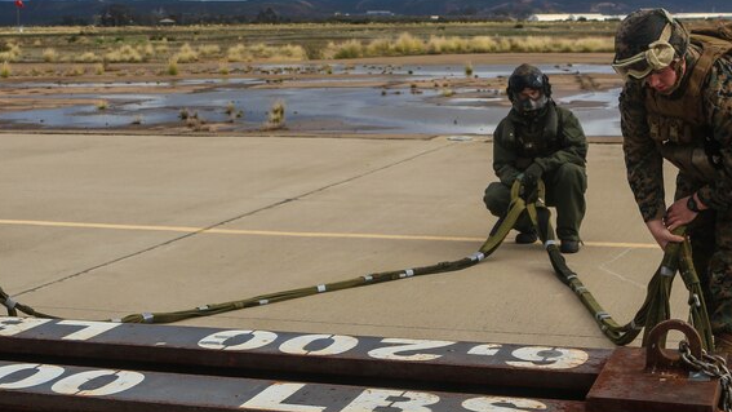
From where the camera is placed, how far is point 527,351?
4.44 meters

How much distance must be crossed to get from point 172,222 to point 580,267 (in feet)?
11.1

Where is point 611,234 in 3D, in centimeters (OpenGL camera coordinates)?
(174, -20, -902)

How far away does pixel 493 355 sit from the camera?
173 inches

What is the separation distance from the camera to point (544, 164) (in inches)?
328

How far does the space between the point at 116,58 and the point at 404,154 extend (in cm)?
3972

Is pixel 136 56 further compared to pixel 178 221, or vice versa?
pixel 136 56

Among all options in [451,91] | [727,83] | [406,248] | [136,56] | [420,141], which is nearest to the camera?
[727,83]

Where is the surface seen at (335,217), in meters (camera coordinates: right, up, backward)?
(-0.24, -0.09, -9.82)

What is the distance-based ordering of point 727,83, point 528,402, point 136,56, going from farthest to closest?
point 136,56, point 727,83, point 528,402

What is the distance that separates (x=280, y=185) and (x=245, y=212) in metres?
1.54

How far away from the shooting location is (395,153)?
14.1m

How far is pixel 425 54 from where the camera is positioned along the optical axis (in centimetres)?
4984

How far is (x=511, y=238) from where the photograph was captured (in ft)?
29.4

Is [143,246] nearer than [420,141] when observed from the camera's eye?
Yes

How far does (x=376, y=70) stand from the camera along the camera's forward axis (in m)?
36.4

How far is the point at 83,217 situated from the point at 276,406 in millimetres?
6388

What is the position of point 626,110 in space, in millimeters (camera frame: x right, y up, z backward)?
(1090, 400, -5310)

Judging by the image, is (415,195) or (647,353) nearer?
(647,353)

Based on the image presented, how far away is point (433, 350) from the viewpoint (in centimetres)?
449

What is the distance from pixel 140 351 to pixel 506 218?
13.0ft

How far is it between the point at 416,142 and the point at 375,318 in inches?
337

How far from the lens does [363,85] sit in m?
28.6
